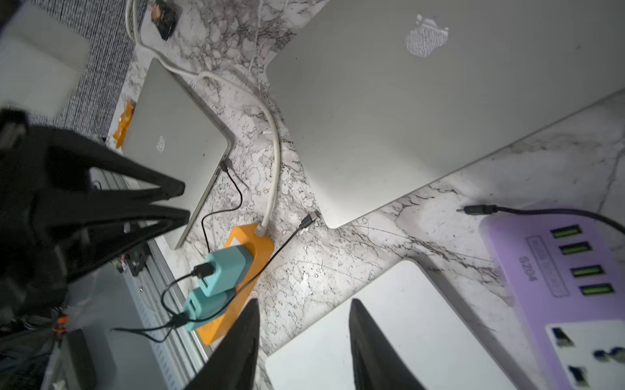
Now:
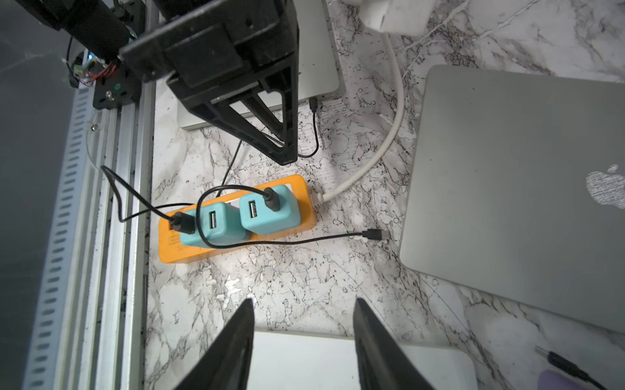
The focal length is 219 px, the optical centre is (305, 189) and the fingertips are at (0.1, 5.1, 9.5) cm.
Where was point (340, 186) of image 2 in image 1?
[267, 207]
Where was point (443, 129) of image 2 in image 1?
[298, 106]
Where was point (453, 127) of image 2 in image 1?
[303, 98]
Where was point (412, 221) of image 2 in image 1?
[318, 193]
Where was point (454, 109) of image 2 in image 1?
[296, 84]
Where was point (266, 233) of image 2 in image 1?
[238, 282]
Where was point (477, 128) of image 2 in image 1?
[318, 83]
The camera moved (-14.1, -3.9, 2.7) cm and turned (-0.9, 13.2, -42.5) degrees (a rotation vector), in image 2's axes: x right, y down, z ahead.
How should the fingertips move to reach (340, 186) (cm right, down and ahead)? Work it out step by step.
Match in image 1: (267, 207)
Lens distortion: small
Corrected for the turn = (267, 207) rotated by (0.9, -13.2, 42.5) degrees = (215, 154)
Parallax in x = 215 − 340 = -125 px
Pixels from centre = 215 − 305 = -90 px
Depth = (focal length × move right − pixels from centre × move ahead) ÷ parallax = (219 × (-14.1) − (-90) × 2.7) ÷ (-125) = (-3087.9 − (-243)) ÷ (-125) = -2844.9 ÷ (-125) = 22.8 cm
Right of the camera = (x − centre x) × depth ÷ focal length = (340 − 305) × 22.8 ÷ 219 = 3.6 cm
Down from the camera = (y − centre y) × depth ÷ focal length = (186 − 189) × 22.8 ÷ 219 = -0.3 cm
Offset = (right, down, depth) − fingertips = (3.6, -0.3, 22.8) − (0.1, 5.1, 9.5) = (3.5, -5.4, 13.3) cm
Between the fingers? no
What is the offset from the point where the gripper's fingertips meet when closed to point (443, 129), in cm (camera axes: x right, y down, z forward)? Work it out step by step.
Match in image 1: (298, 106)
Lens distortion: small
Corrected for the turn = (298, 106) rotated by (0.9, -13.2, 42.5) degrees = (311, 102)
Parallax in x = 311 − 443 = -132 px
Pixels from centre = 311 − 305 = 6 px
Depth = (focal length × move right − pixels from centre × move ahead) ÷ parallax = (219 × (-14.1) − 6 × 2.7) ÷ (-132) = (-3087.9 − 16.2) ÷ (-132) = -3104.1 ÷ (-132) = 23.5 cm
Right of the camera ≈ 14.8 cm
Down from the camera ≈ -6.1 cm
Offset = (right, down, depth) − fingertips = (14.8, -6.1, 23.5) − (0.1, 5.1, 9.5) = (14.7, -11.2, 14.0) cm
Between the fingers? no
